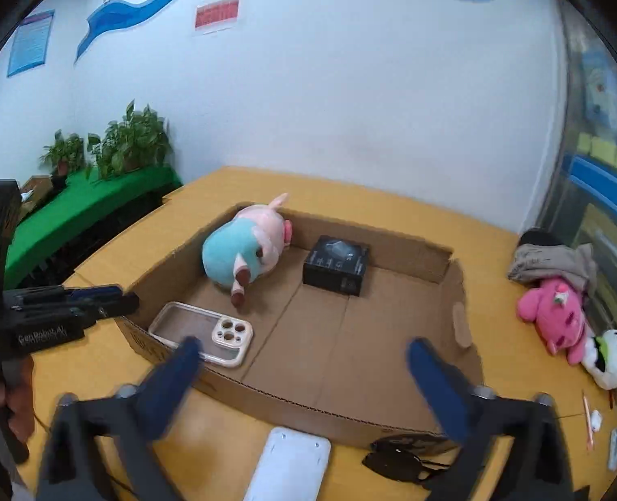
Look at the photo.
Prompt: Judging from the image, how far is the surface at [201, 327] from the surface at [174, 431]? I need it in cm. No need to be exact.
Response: 16 cm.

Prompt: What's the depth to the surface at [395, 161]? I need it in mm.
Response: 830 mm.

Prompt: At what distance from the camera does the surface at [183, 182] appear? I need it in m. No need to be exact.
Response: 1.15 m.

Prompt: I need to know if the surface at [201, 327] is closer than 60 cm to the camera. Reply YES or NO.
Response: YES.

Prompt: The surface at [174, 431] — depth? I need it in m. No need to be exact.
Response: 0.20 m.

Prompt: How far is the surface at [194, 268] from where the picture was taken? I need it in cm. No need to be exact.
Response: 39 cm.

